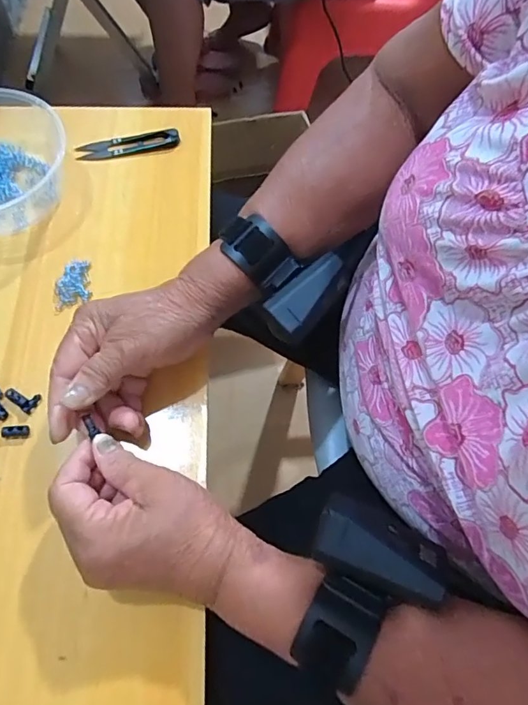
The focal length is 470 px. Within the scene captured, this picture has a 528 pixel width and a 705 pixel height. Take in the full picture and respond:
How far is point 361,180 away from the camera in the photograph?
327 mm

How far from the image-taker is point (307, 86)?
41.82 inches

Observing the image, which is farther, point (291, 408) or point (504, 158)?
point (291, 408)

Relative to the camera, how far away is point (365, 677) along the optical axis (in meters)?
0.242

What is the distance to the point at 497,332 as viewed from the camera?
9.02 inches

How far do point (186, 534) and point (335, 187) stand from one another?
245 mm

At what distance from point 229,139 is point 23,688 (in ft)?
2.761

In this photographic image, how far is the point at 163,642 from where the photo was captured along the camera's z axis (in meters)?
0.311

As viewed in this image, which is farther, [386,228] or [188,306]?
[188,306]

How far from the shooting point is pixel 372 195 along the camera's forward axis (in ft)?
1.095

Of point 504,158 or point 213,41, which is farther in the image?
point 213,41

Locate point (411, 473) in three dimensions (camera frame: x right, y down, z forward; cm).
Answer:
(9.8, 8.0, 32.0)

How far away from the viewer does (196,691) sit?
29.8 cm

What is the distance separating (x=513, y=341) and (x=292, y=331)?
14.4 cm

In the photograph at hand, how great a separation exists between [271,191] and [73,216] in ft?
0.693

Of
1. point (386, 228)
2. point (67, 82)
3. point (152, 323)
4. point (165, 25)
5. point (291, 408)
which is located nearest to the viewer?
point (386, 228)

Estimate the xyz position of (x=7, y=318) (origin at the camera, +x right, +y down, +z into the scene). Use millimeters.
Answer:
(-216, -29, 391)

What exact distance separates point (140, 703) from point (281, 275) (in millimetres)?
288

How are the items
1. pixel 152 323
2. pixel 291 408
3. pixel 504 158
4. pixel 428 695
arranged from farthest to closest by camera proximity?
pixel 291 408
pixel 152 323
pixel 428 695
pixel 504 158

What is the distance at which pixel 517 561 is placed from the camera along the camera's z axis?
0.217 m

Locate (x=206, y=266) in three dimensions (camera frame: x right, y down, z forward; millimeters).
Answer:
(-41, -61, 331)

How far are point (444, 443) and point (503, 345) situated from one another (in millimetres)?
66

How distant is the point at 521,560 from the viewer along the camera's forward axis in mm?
214
